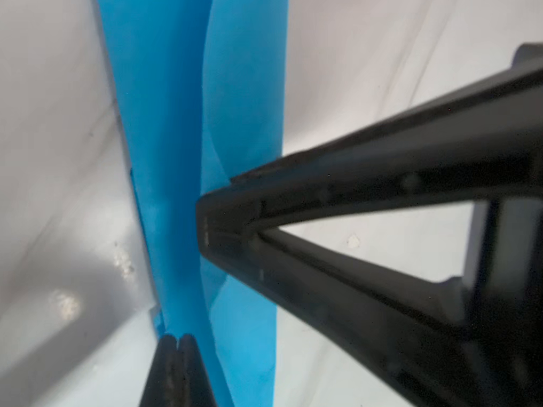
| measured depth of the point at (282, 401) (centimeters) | 17 |
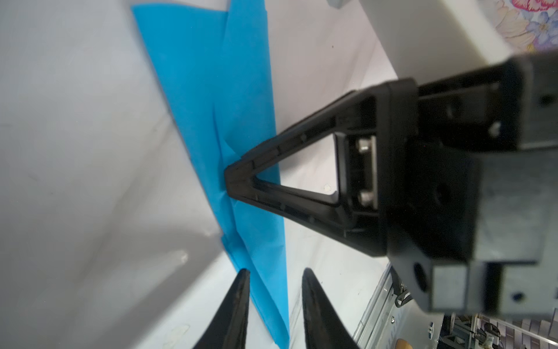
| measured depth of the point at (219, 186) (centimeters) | 11 |
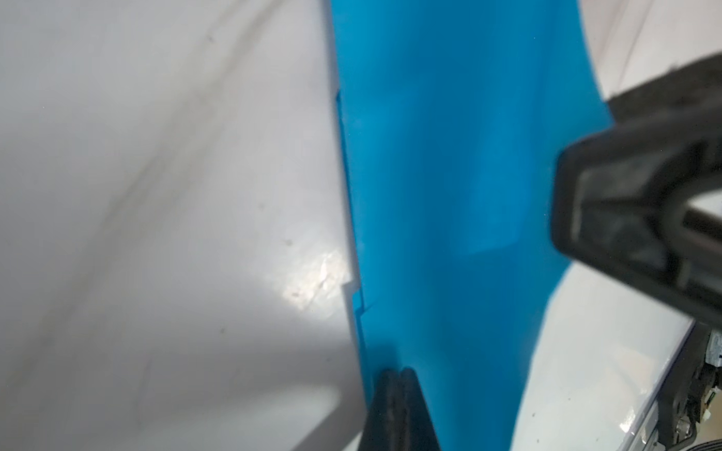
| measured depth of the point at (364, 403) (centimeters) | 10 |
